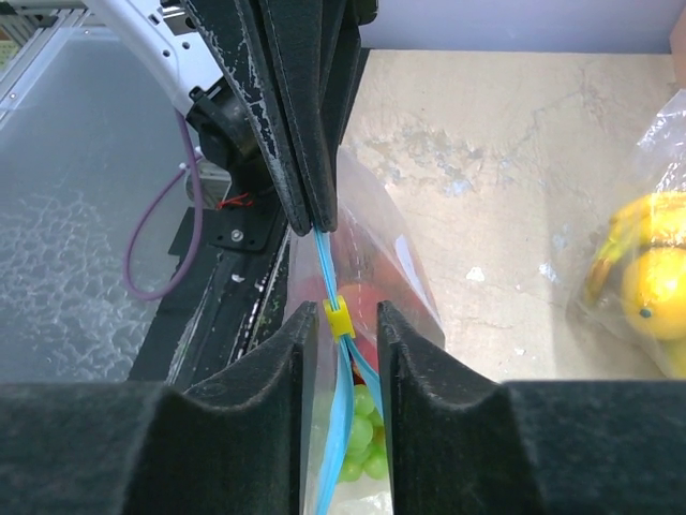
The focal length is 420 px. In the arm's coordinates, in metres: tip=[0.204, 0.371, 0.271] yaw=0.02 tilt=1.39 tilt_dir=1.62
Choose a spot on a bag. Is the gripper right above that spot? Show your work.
Bag: pixel (632, 292)
Spot straight below the gripper: (346, 307)
Error right in the image ≈ 0.186 m
Error up in the image ≈ 0.068 m
Image right, in the arm's axes = (cos(yaw), sin(yaw)) = (cos(0.02), sin(0.02)) = (1.000, 0.020)
Image up, in the arm's axes = (-sin(yaw), cos(yaw)) = (-0.020, 1.000)
Move = error right × image right + error up × image up = 0.186 × (1.000, 0.020) + 0.068 × (-0.020, 1.000) = (0.185, 0.072) m
Target = tip + move = (0.204, 0.371) + (0.185, 0.072) = (0.389, 0.443) m
Distance to move = √(0.185² + 0.072²) = 0.199 m
Lined up (within 0.02 m)? 0.199 ≥ 0.02, so no
